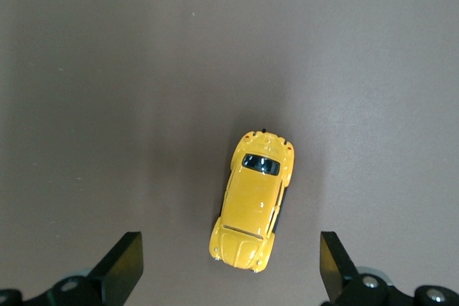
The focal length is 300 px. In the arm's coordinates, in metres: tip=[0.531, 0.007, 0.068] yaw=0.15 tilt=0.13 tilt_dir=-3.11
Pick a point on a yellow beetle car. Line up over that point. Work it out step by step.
Yellow beetle car: at (242, 237)
Where the gripper would land: (244, 208)
Offset right in the picture ≈ -0.003 m
Offset up in the picture ≈ -0.024 m
Picture right, in the arm's axes = (cos(yaw), sin(yaw)) = (cos(0.15), sin(0.15)) = (0.989, 0.149)
Picture up, in the arm's axes = (-sin(yaw), cos(yaw)) = (-0.149, 0.989)
Move = offset right × picture right + offset up × picture up = -0.003 × (0.989, 0.149) + (-0.024) × (-0.149, 0.989) = (0.001, -0.024) m
New position = tip + move = (0.531, 0.007) + (0.001, -0.024) = (0.532, -0.017) m
Distance to move = √(0.001² + (-0.024)²) = 0.024 m
Lined up before the move (within 0.02 m)? 0.024 ≥ 0.02, so no
